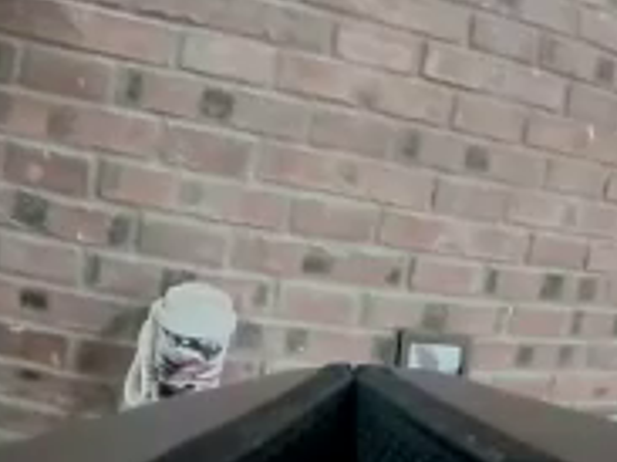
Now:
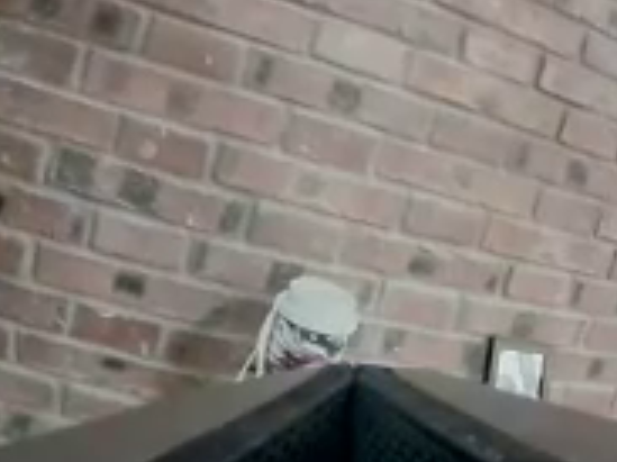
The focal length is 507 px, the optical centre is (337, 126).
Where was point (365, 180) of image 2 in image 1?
[246, 184]
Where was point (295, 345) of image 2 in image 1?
[170, 350]
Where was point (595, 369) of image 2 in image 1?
[523, 356]
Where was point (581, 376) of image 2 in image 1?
[508, 364]
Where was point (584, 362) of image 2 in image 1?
[510, 350]
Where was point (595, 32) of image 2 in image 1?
[483, 12]
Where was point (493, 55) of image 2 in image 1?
[369, 48]
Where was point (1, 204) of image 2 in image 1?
out of view
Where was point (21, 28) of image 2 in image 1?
out of view
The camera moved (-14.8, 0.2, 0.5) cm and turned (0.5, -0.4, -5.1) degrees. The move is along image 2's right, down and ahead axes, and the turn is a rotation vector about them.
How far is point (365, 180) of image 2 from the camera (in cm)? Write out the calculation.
Match in image 1: (246, 184)
Lens distortion: small
Corrected for the turn = (246, 184) rotated by (-0.5, 0.4, 5.1) degrees = (245, 180)
Parallax in x = 245 - 365 = -120 px
Pixels from centre = 245 - 337 = -92 px
Depth = (focal length · move right - pixels from centre · move ahead) / parallax = (507 · (-14.8) - (-92) · 0.5) / (-120) = (-7503.6 - (-46)) / (-120) = -7457.6 / (-120) = 62.1 cm
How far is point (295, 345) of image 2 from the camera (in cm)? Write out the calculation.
Match in image 1: (170, 350)
Lens distortion: too large to triangulate
Depth by eye ≈ 49.2 cm
